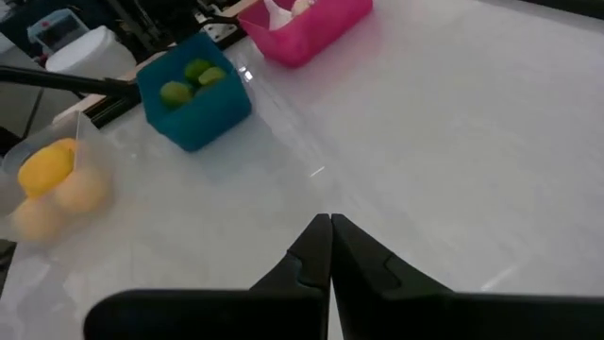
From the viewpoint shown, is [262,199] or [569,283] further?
[262,199]

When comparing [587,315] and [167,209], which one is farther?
[167,209]

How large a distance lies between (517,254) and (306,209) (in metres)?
0.168

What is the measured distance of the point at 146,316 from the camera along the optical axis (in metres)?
0.035

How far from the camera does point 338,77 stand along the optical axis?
39.7 cm

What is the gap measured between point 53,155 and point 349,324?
461 mm

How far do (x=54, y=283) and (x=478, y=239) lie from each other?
443 mm

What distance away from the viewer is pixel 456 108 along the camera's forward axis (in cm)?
30.1

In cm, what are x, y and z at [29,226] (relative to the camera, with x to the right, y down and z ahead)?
(-32.7, 6.5, 36.3)

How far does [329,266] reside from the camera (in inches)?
2.70

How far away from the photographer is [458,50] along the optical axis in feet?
1.143

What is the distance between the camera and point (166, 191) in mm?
381

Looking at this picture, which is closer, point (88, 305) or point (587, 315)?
point (587, 315)

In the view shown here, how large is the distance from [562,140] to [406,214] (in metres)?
0.137

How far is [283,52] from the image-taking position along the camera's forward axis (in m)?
0.421

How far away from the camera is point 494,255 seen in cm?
21.2

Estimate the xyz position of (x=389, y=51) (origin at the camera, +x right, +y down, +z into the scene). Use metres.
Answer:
(0.110, -0.154, 0.393)

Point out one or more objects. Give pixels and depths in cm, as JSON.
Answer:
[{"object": "yellow fruits", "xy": [47, 170], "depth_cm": 37.8}]
